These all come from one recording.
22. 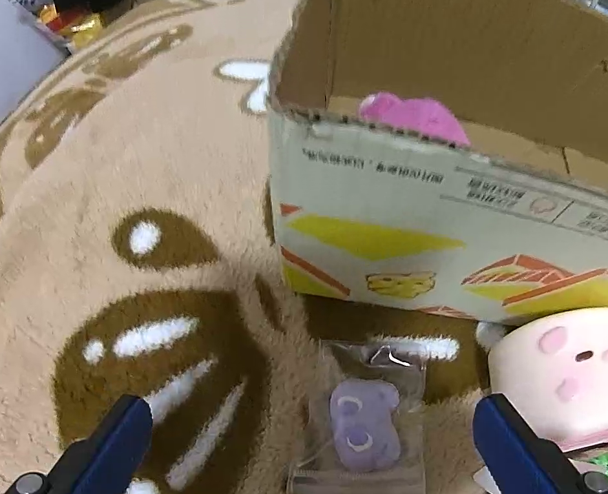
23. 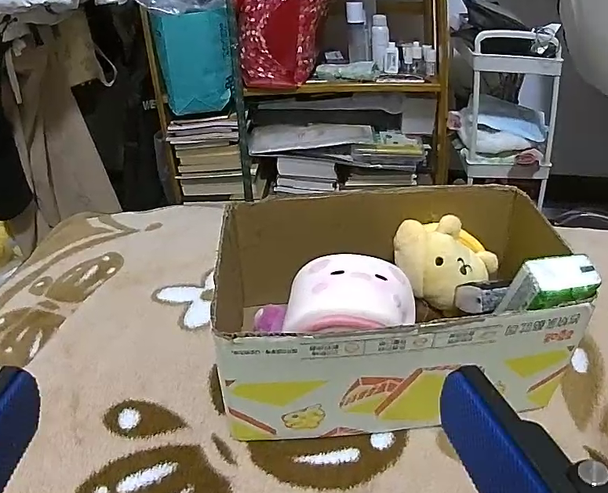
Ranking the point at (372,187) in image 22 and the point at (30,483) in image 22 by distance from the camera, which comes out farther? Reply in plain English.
Given the point at (372,187) in image 22 and the point at (30,483) in image 22, the farther one from the lens is the point at (372,187) in image 22.

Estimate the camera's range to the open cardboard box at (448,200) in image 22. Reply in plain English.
The z-distance from the camera to the open cardboard box at (448,200) in image 22 is 102 millimetres.

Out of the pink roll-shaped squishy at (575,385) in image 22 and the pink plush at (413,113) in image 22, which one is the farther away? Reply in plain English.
Between the pink roll-shaped squishy at (575,385) in image 22 and the pink plush at (413,113) in image 22, the more distant from the lens is the pink plush.

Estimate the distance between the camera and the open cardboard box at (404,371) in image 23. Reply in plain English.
Seen from the camera, the open cardboard box at (404,371) in image 23 lies at a depth of 280 millimetres.

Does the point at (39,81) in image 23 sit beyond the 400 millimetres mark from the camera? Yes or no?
Yes

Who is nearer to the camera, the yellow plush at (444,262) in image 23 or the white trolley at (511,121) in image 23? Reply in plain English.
Comparing the yellow plush at (444,262) in image 23 with the white trolley at (511,121) in image 23, the nearer to the camera is the yellow plush.

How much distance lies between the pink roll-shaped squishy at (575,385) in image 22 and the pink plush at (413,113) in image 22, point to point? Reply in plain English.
The pink roll-shaped squishy at (575,385) in image 22 and the pink plush at (413,113) in image 22 sit about 138 millimetres from each other.

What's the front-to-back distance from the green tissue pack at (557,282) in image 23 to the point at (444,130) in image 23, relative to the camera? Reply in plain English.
Measured from the camera, the point at (444,130) in image 23 sits behind the green tissue pack at (557,282) in image 23 by 820 millimetres.

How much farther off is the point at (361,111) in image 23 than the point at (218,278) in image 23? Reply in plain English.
Along the optical axis, the point at (361,111) in image 23 is offset behind the point at (218,278) in image 23 by 864 millimetres.

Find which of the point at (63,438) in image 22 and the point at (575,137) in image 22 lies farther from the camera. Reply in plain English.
Measured from the camera, the farther of the point at (63,438) in image 22 and the point at (575,137) in image 22 is the point at (575,137) in image 22.

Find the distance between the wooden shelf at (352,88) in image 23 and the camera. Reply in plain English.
The distance from the camera to the wooden shelf at (352,88) in image 23 comes out to 1051 millimetres.

